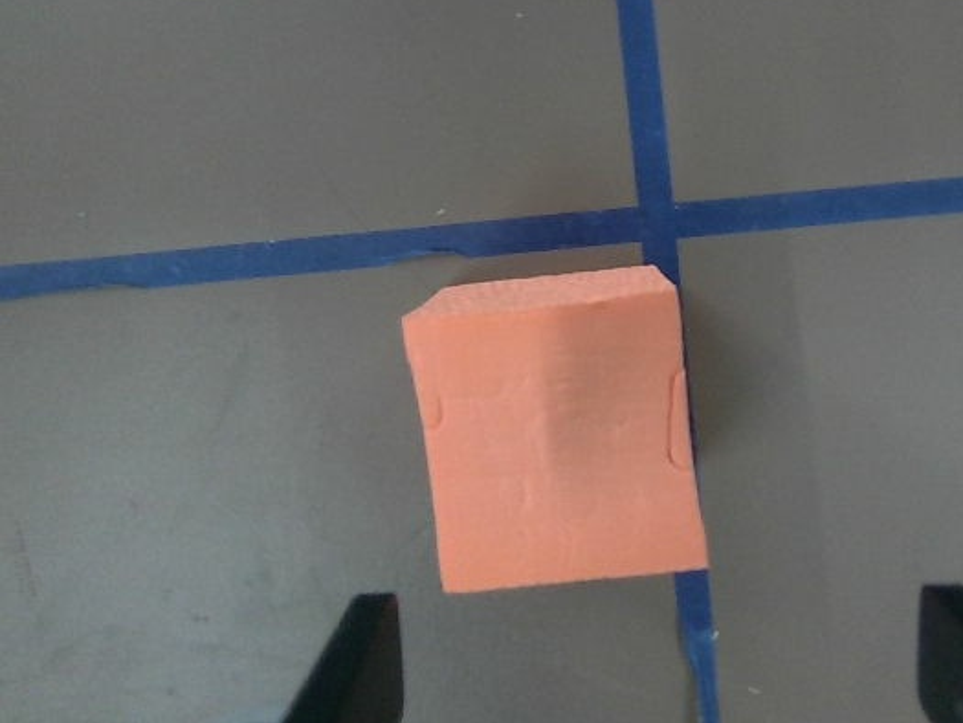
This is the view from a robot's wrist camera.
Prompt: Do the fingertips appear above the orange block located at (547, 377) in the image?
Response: No.

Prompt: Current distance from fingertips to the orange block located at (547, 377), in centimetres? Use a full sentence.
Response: The orange block located at (547, 377) sits 5.1 cm from the gripper's fingertips.

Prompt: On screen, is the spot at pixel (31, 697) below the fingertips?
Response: Yes.

